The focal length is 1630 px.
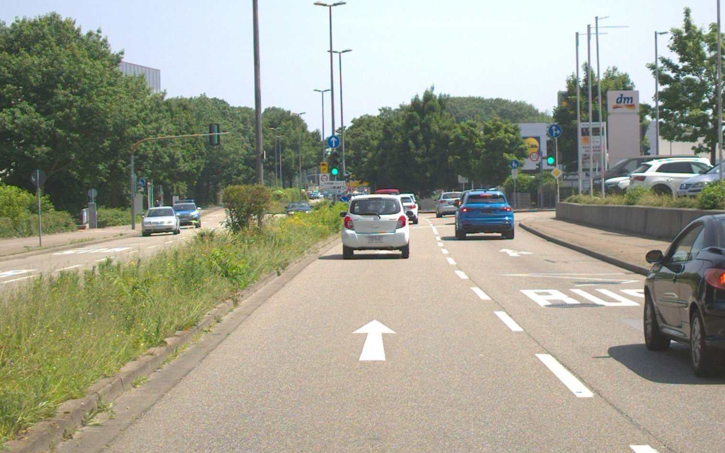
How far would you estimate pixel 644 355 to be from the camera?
51.6 feet

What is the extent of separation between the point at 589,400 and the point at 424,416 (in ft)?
5.38

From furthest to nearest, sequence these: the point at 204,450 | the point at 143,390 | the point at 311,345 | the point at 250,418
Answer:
1. the point at 311,345
2. the point at 143,390
3. the point at 250,418
4. the point at 204,450

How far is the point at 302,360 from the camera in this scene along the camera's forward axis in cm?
1517

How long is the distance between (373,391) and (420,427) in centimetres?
217

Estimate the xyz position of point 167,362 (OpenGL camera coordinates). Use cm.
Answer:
(-170, -117, -1424)

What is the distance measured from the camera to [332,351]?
1621cm

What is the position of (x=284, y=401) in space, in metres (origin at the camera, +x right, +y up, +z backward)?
(-0.58, -1.28, -12.10)

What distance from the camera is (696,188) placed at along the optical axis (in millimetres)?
47948

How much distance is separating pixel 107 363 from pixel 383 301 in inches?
454

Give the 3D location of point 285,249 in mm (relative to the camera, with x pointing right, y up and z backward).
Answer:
(-1468, -433, -31027)

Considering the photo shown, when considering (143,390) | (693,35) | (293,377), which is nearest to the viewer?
(143,390)

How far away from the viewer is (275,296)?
964 inches

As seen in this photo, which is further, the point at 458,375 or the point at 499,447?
the point at 458,375

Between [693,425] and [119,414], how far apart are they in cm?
389

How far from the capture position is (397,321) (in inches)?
775

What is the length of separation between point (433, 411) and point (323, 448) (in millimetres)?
1926

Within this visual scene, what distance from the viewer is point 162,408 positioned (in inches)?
464

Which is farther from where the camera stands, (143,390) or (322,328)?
(322,328)

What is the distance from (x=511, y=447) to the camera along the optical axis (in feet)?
32.4

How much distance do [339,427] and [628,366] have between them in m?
4.71

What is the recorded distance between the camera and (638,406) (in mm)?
11988

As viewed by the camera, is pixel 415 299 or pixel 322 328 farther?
pixel 415 299
